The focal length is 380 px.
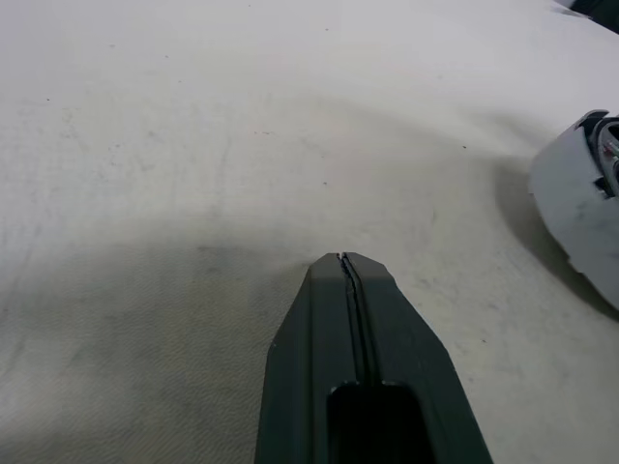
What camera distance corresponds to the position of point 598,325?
0.125 meters

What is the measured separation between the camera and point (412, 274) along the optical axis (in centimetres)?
11.8

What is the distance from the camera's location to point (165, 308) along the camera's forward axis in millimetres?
94

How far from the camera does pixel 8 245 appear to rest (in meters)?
0.095

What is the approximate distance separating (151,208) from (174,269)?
0.079 feet

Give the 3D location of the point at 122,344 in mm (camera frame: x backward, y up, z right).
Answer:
(-86, -25, -42)

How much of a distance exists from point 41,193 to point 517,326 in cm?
14.6

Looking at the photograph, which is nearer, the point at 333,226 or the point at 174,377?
the point at 174,377

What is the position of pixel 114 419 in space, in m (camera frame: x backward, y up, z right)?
(-0.076, -0.038, -0.039)

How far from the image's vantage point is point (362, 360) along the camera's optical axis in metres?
0.061

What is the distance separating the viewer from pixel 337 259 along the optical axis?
0.312 ft

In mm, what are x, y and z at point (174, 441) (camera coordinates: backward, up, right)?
(-75, -42, -27)

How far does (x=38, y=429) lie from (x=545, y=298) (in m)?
0.143

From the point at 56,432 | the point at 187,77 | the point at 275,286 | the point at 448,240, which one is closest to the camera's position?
the point at 56,432

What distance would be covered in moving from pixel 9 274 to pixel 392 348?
0.298 ft

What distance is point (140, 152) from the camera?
0.130 m

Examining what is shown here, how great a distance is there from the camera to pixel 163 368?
0.084 meters

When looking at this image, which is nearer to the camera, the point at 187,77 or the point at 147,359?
the point at 147,359

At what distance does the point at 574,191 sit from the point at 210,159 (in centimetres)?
12.3

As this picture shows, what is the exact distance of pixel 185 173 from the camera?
0.128 m

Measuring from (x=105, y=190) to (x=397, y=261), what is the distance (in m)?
0.092

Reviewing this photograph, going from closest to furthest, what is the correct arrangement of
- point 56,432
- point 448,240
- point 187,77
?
point 56,432
point 448,240
point 187,77

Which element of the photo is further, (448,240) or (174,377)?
(448,240)
